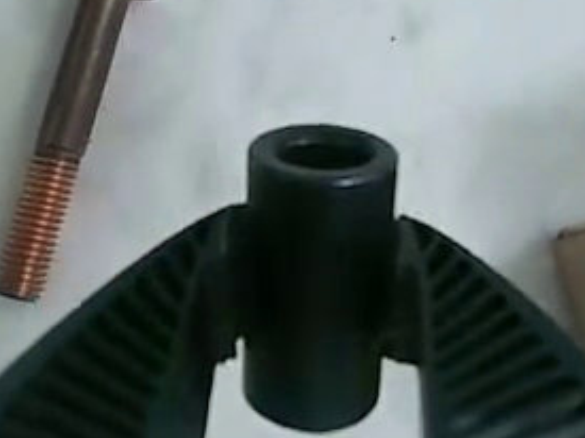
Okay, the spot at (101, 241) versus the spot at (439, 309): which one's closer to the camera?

The spot at (439, 309).

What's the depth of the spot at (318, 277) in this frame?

12.4 centimeters.

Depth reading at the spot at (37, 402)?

9.9 centimeters.

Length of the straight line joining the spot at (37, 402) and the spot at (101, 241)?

10.2 centimeters.

